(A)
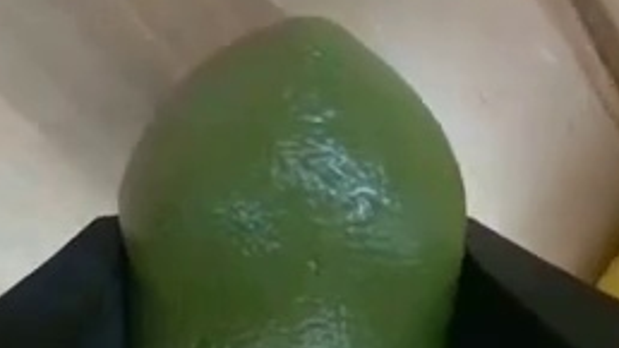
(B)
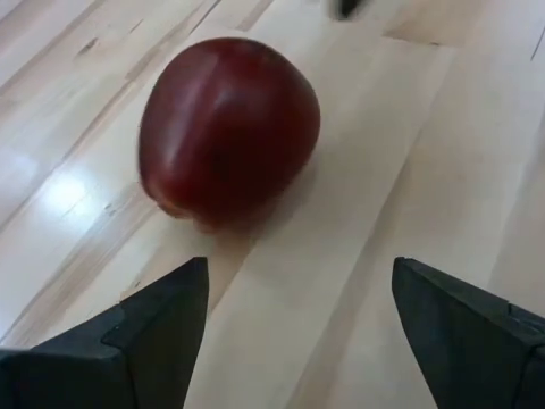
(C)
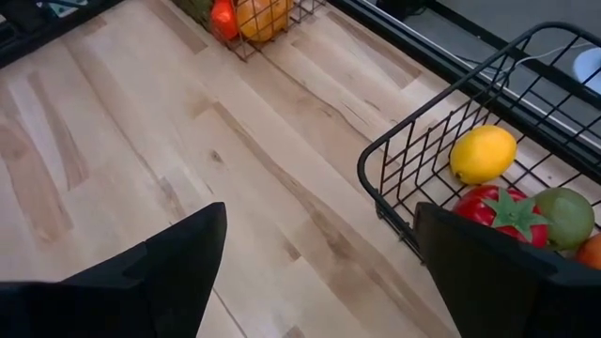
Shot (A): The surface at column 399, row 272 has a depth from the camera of 3.6 inches.
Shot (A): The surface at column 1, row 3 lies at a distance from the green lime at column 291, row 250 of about 2.6 inches.
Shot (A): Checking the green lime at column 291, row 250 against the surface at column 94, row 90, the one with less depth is the green lime at column 291, row 250.
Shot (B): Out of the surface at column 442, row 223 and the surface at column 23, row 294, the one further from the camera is the surface at column 23, row 294.
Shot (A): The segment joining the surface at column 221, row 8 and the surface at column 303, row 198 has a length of 1.9 inches.
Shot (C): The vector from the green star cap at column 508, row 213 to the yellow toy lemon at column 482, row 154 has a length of 2.6 inches.
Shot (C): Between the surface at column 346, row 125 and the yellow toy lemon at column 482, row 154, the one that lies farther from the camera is the surface at column 346, row 125.
